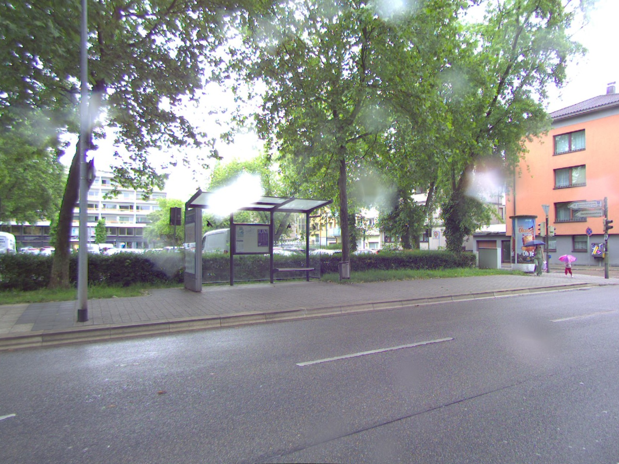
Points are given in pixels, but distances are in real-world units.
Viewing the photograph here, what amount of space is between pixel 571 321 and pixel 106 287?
11001 mm

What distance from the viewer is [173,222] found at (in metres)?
14.3

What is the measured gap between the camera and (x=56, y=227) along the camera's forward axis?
35.4 feet

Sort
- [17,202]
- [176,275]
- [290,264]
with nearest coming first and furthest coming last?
[176,275] < [290,264] < [17,202]

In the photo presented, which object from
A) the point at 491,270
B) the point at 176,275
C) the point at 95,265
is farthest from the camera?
the point at 491,270

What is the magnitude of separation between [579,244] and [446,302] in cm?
2843

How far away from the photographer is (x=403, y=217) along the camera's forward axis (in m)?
25.3

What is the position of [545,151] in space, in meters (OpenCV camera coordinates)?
(20.40, -6.67, 33.33)

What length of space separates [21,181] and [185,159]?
50.4 meters

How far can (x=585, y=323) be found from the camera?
732 cm

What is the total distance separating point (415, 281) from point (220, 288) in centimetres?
680

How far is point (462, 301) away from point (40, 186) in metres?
54.0

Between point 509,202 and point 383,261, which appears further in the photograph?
point 509,202

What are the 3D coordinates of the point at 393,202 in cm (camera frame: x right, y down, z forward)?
(592, -200, 2702)

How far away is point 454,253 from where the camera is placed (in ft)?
70.6

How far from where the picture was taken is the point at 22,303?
27.3 feet

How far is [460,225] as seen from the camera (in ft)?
71.0

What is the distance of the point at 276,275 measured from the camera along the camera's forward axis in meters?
15.9

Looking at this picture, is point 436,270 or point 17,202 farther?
point 17,202

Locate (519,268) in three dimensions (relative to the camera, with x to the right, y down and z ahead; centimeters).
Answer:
(1051, 173, 1918)

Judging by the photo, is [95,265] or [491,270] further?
[491,270]

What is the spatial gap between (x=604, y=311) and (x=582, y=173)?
27.6 metres

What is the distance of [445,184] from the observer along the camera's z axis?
2050 centimetres
